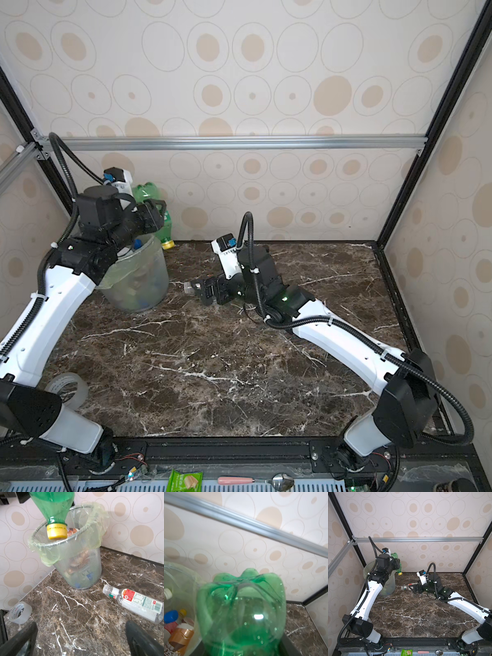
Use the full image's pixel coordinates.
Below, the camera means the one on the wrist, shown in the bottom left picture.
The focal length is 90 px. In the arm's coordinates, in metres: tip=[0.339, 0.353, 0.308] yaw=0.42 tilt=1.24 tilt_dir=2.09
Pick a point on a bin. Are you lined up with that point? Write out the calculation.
Bin: at (78, 563)
Spot straight below the gripper: (107, 654)
Offset right in the picture ~ -0.049 m
Offset up in the picture ~ 0.242 m
Picture right, in the arm's axes = (cos(yaw), sin(yaw)) = (cos(0.42), sin(0.42)) = (0.913, 0.408)
Picture up, in the arm's axes = (-sin(yaw), cos(yaw)) = (-0.408, 0.913)
Move = offset right * picture right + offset up * picture up = -0.049 * (0.913, 0.408) + 0.242 * (-0.408, 0.913) = (-0.143, 0.201) m
Target = tip + move = (0.339, 0.353) + (-0.143, 0.201) = (0.196, 0.554) m
Distance to move = sqrt((-0.143)**2 + 0.201**2) = 0.247 m
Lined up (within 0.02 m)? 0.247 >= 0.02, so no
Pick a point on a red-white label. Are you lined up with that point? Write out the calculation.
Red-white label: at (135, 600)
Spot straight below the gripper: (107, 654)
Offset right in the picture ~ 0.124 m
Offset up in the picture ~ 0.125 m
Picture right, in the arm's axes = (cos(yaw), sin(yaw)) = (cos(0.42), sin(0.42)) = (0.913, 0.408)
Picture up, in the arm's axes = (-sin(yaw), cos(yaw)) = (-0.408, 0.913)
Move = offset right * picture right + offset up * picture up = 0.124 * (0.913, 0.408) + 0.125 * (-0.408, 0.913) = (0.062, 0.165) m
Target = tip + move = (0.339, 0.353) + (0.062, 0.165) = (0.401, 0.518) m
Distance to move = sqrt(0.062**2 + 0.165**2) = 0.176 m
Lined up (within 0.02 m)? 0.176 >= 0.02, so no
